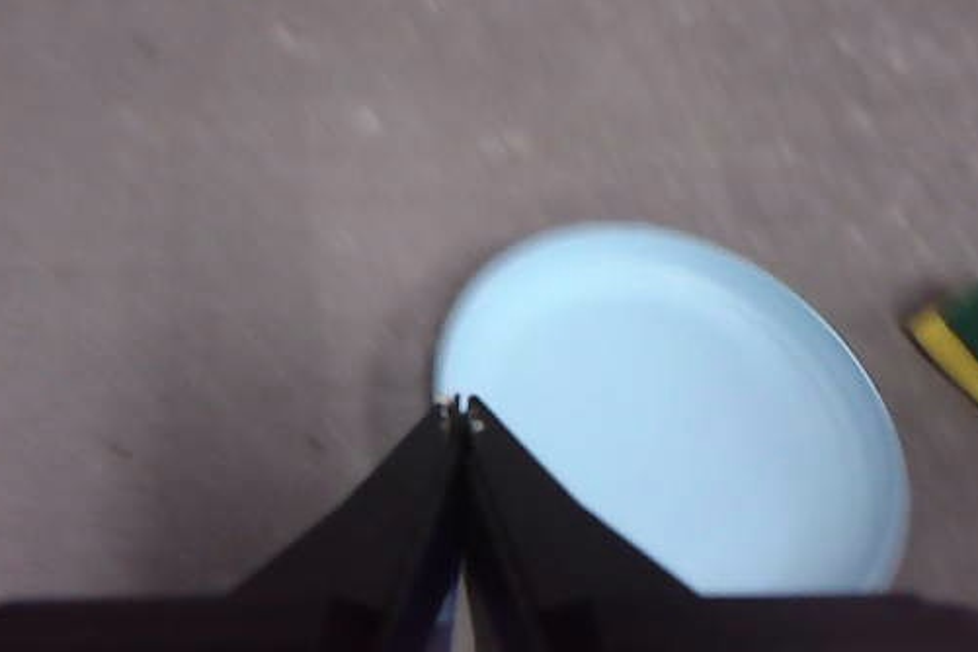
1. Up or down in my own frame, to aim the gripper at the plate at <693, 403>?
down
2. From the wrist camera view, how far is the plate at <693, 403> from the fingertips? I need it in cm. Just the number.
29.5
